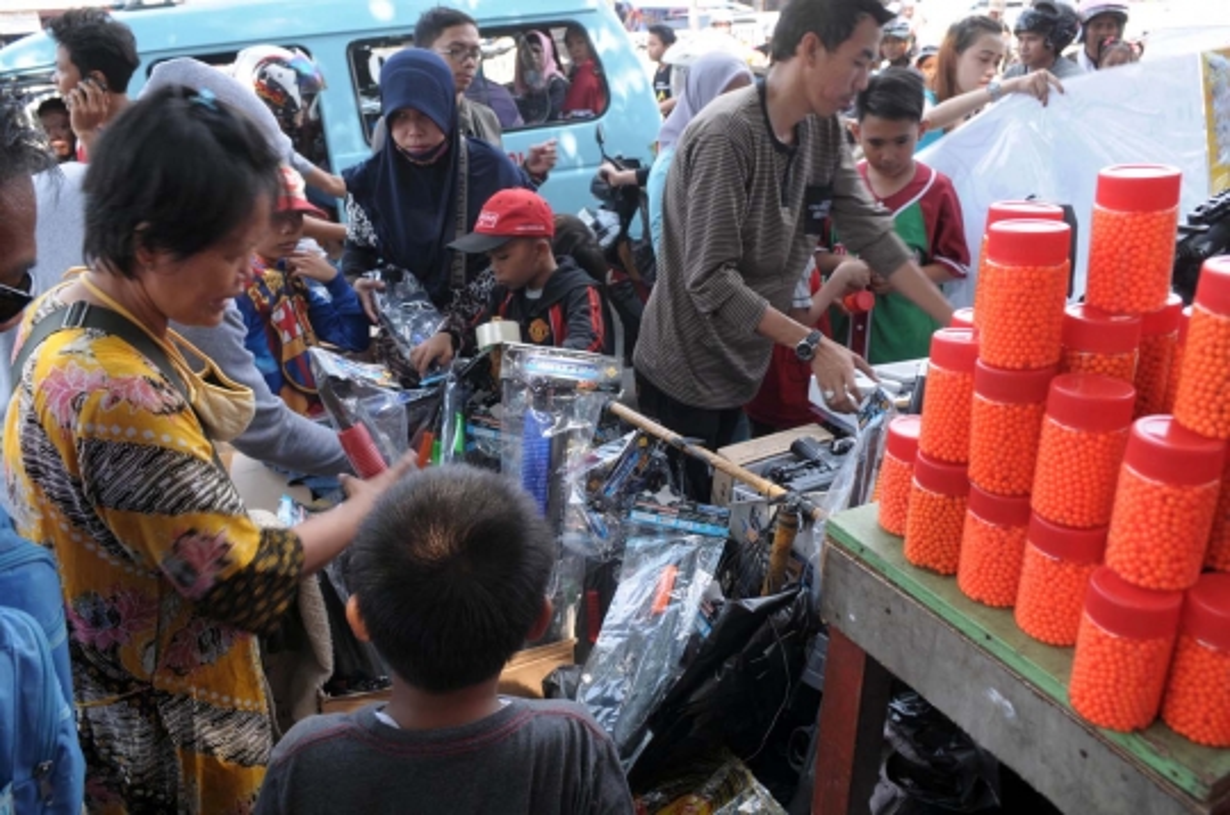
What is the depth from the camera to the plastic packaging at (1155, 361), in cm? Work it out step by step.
Edges: (1170, 293), (1153, 414)
Physical size across the view ≈ 14.7 cm
Apparent size = sqrt((1170 - 1153)^2 + (414 - 293)^2) = 122 px
Focal length ≈ 970 px
Depth = focal length * physical size / apparent size = 970 * 14.7 / 122 = 116.9 cm
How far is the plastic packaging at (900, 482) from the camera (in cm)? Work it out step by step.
Edges: (906, 415), (887, 532)
Physical size across the view ≈ 17.2 cm
Apparent size = sqrt((906 - 887)^2 + (532 - 415)^2) = 119 px
Depth = focal length * physical size / apparent size = 970 * 17.2 / 119 = 140.2 cm
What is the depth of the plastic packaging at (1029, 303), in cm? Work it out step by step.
Edges: (1029, 219), (1014, 369)
Physical size across the view ≈ 17.3 cm
Apparent size = sqrt((1029 - 1014)^2 + (369 - 219)^2) = 151 px
Depth = focal length * physical size / apparent size = 970 * 17.3 / 151 = 111.1 cm
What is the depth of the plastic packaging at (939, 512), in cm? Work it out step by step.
Edges: (943, 462), (929, 570)
Physical size across the view ≈ 14.5 cm
Apparent size = sqrt((943 - 929)^2 + (570 - 462)^2) = 109 px
Depth = focal length * physical size / apparent size = 970 * 14.5 / 109 = 129.0 cm
